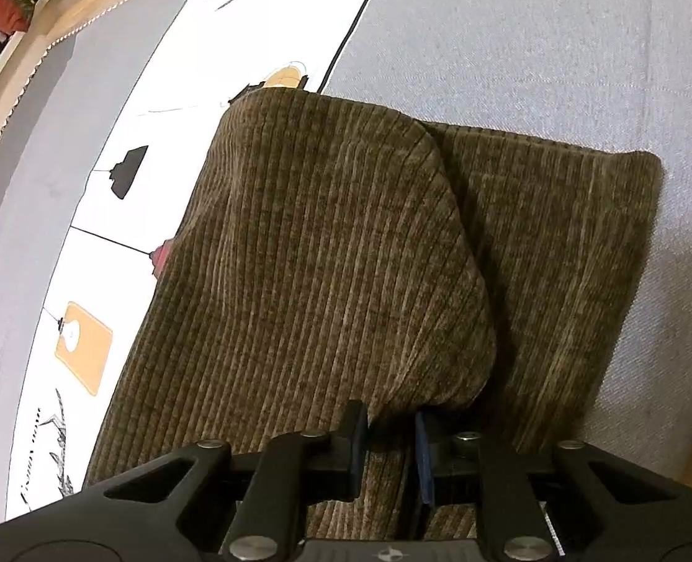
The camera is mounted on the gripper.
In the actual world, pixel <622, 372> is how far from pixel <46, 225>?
63.5 cm
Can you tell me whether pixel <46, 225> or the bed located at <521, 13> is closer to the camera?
the bed located at <521, 13>
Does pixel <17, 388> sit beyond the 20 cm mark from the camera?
yes
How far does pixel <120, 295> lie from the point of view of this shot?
36.3 cm
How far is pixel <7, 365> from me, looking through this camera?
49.6 cm
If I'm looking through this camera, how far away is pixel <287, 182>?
17.0 cm
